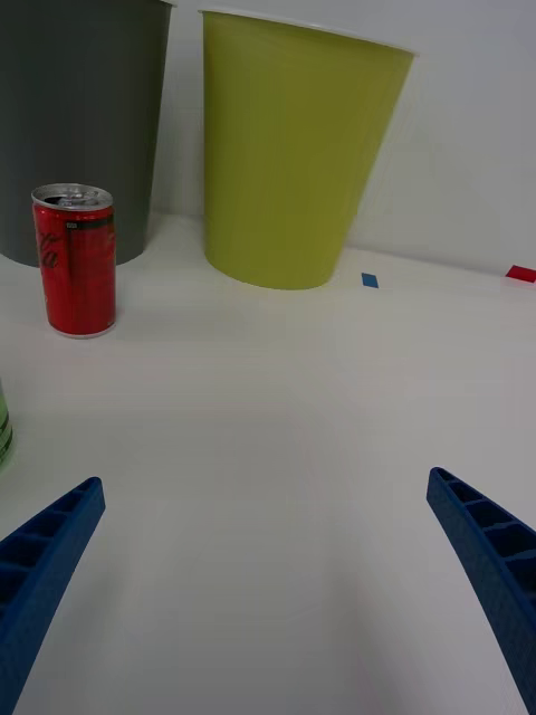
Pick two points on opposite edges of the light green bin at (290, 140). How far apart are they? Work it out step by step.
Actual size ≈ 22.6 cm
Opposite edges: (258, 285), (309, 27)
Size in the image = √((309 − 258)² + (285 − 27)²) = 263 px
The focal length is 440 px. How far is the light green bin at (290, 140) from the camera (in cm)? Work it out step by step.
Depth = focal length × actual size / size in the image = 440 × 22.6 / 263 = 37.8 cm
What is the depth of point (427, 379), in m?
0.379
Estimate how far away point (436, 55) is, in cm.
48.5
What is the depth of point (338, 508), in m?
0.254
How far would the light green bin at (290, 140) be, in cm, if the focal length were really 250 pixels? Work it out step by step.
Depth = focal length × actual size / size in the image = 250 × 22.6 / 263 = 21.5 cm
